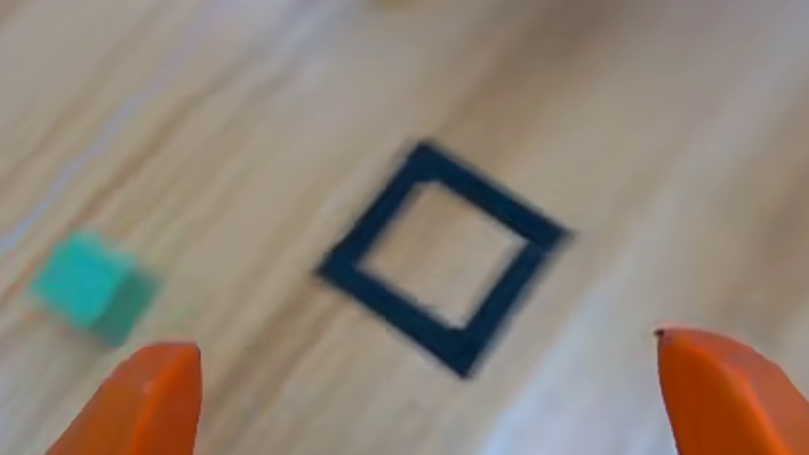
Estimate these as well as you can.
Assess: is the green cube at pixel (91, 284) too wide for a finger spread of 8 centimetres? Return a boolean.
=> False
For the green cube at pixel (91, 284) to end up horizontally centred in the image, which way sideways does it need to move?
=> right
